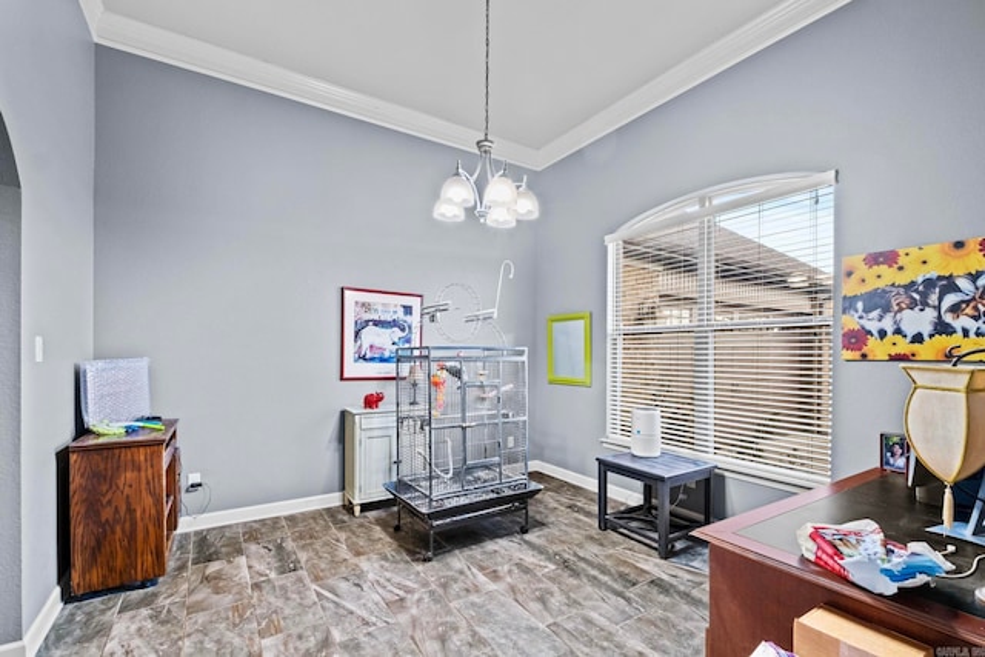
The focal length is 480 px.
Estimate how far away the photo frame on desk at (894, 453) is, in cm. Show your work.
Endpoints: (894, 432), (894, 472)
Real size ~ 19.3 cm
Size in the image = 472 - 432 = 40 px
Distance from the camera = focal length * real size / size in the image = 480 * 19.3 / 40 = 231.6 cm
